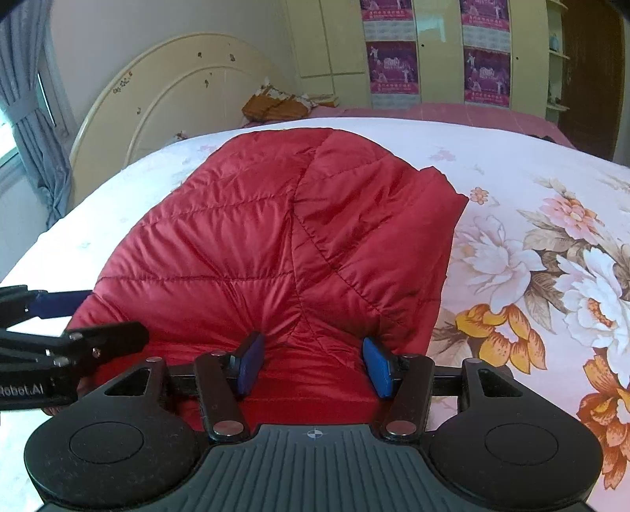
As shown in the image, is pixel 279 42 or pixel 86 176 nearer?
pixel 86 176

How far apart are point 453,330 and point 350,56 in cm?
231.9

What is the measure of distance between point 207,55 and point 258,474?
1560mm

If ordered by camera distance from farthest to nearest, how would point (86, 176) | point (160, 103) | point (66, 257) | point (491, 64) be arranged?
1. point (491, 64)
2. point (160, 103)
3. point (86, 176)
4. point (66, 257)

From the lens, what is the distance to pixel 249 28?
4.197ft

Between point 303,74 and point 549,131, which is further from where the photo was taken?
point 303,74

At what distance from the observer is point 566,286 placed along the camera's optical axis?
6.46 inches

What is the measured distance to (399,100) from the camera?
190.9 centimetres

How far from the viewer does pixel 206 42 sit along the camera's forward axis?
3.350ft

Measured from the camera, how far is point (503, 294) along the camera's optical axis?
172mm

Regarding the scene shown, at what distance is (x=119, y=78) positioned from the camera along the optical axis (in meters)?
0.693

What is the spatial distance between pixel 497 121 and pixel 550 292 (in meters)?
1.542

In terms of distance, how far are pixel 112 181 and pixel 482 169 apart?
64.7cm

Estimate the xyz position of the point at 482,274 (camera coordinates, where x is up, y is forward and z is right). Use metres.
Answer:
(-0.001, 0.188, 0.118)

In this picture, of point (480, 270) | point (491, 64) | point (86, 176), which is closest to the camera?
point (480, 270)

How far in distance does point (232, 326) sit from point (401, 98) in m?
2.314

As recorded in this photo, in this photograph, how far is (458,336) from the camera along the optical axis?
0.158m

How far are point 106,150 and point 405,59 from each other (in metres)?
1.998

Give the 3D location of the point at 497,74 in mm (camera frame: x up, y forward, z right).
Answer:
(1453, 1490, 1317)

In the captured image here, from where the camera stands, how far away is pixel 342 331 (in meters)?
0.125

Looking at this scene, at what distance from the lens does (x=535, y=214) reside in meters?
0.229

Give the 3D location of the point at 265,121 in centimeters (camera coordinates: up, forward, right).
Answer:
(82.9, 145.3, -28.2)

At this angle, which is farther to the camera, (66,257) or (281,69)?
(281,69)
